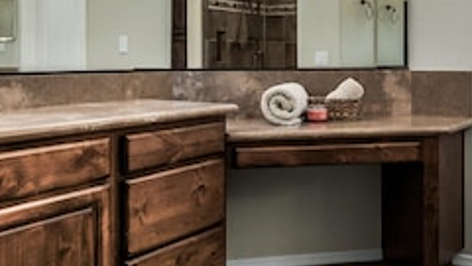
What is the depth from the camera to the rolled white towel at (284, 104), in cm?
275.2
